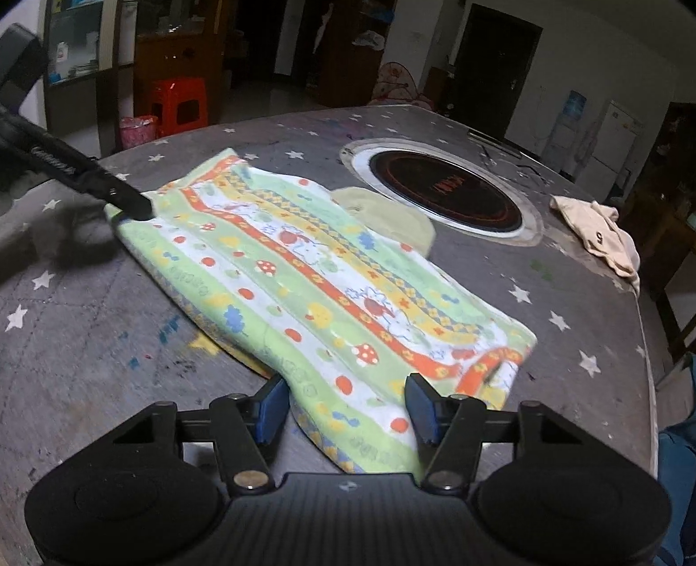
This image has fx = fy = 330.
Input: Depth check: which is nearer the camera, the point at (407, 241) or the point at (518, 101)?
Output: The point at (407, 241), it seems.
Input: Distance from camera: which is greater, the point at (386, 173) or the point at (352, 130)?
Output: The point at (352, 130) is further away.
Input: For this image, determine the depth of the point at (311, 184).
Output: Approximately 11.0 inches.
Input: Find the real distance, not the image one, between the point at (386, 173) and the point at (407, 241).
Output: Looks like 8.1 inches.
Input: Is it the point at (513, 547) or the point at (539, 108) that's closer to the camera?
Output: The point at (513, 547) is nearer.
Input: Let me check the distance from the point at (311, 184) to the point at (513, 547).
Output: roughly 11.1 inches
